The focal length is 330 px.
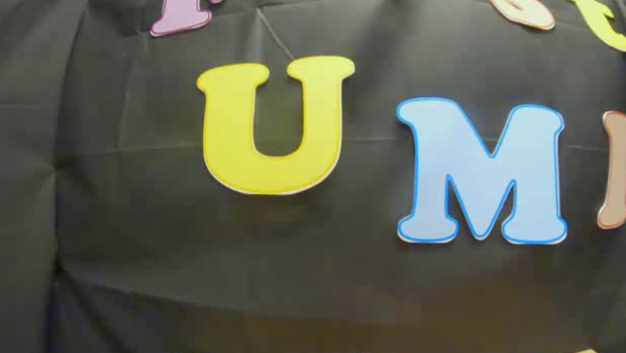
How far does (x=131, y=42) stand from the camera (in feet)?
2.512

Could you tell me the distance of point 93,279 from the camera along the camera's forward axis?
2.220ft

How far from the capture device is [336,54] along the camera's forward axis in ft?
2.263

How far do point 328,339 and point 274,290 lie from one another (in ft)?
0.582

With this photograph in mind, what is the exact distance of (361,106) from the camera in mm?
672

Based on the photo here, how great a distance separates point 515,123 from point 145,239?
2.964 feet

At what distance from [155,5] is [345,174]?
80.7 centimetres

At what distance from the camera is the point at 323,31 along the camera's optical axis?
70.0cm

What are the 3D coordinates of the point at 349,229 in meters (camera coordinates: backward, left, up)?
(-0.646, -0.076, -0.120)

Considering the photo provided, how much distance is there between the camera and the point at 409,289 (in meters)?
0.615

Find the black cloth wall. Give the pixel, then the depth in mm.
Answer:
[134, 254], 687 mm

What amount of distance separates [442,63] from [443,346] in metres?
0.715

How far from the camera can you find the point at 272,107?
2.284ft

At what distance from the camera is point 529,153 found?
583mm

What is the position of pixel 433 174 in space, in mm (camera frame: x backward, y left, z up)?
(-627, -246, 11)
